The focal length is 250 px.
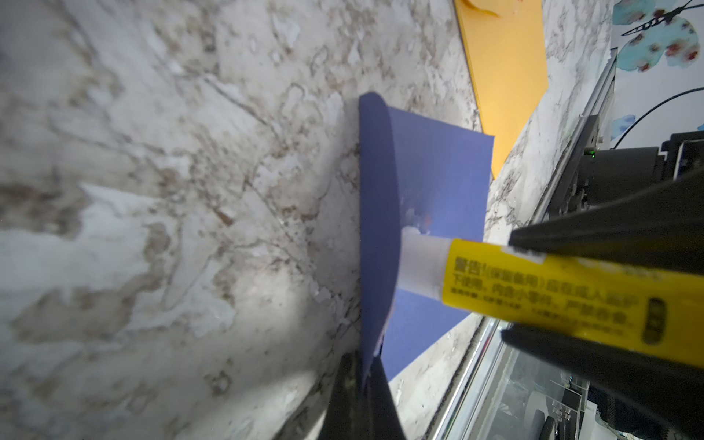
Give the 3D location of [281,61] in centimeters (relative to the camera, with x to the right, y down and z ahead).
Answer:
(-2.0, -4.1, 6.6)

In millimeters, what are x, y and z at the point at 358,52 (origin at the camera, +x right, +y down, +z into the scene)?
(1, -53, 82)

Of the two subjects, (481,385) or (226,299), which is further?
(481,385)

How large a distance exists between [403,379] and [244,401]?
81mm

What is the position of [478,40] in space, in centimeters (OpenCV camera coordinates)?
(6.4, -8.9, 12.7)

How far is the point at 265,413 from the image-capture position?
0.077m

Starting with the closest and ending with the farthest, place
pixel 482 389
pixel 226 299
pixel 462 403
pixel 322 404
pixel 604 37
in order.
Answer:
pixel 226 299 < pixel 322 404 < pixel 462 403 < pixel 482 389 < pixel 604 37

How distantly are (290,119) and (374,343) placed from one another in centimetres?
7.4

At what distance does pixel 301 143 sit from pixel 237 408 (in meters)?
0.074

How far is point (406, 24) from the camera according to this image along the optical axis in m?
0.094

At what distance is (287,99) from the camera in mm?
68

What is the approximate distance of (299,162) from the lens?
0.240 feet

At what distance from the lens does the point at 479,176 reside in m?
0.146

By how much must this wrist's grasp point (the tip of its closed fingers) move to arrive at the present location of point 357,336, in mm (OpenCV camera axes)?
(1, -8, 4)

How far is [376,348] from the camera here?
3.51 inches

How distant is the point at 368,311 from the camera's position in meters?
0.091

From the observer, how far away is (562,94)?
9.71 inches

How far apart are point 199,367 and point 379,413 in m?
0.049

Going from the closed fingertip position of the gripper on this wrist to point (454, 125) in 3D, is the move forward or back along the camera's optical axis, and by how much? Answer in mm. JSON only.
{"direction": "forward", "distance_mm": 30}

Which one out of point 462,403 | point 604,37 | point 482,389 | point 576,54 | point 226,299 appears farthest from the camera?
point 604,37

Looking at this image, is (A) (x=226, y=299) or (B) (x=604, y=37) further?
(B) (x=604, y=37)

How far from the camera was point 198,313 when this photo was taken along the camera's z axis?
61mm

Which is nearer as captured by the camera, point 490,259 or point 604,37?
point 490,259

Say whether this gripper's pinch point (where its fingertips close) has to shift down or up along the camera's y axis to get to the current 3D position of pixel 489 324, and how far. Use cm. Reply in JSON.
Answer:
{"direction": "down", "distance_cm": 2.0}

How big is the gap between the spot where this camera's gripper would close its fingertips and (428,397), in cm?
8.1

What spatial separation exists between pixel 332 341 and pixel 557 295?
70mm
